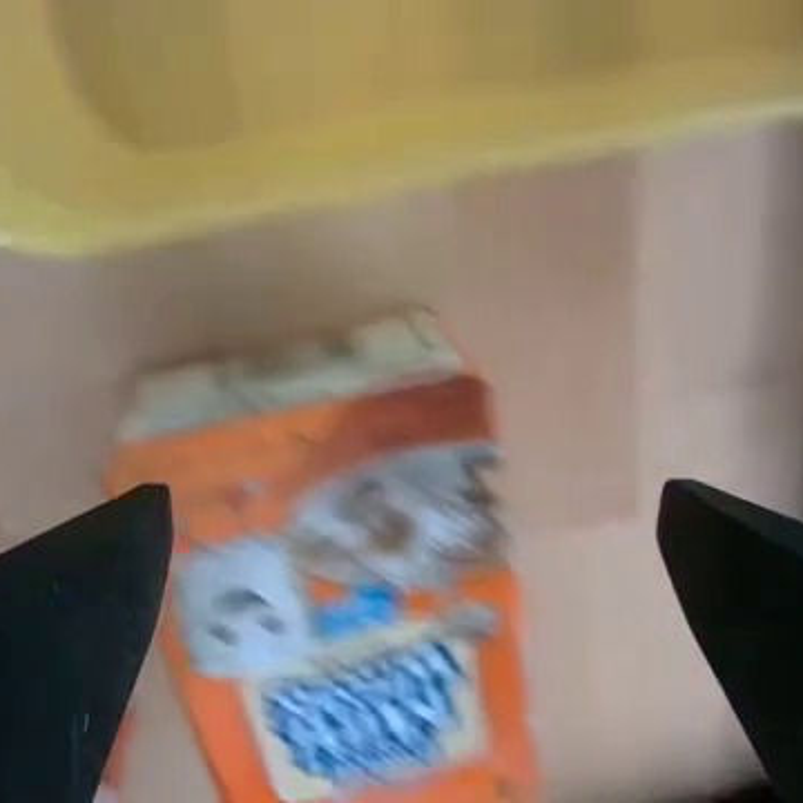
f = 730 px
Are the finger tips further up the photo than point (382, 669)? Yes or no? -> Yes
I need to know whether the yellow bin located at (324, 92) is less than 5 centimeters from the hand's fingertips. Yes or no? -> No
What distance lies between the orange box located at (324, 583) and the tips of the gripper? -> 4.3 centimeters
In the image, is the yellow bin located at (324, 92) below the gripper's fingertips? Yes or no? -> No
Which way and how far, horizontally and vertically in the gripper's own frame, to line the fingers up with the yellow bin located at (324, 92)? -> Left: 1.9 centimeters, then up: 6.2 centimeters
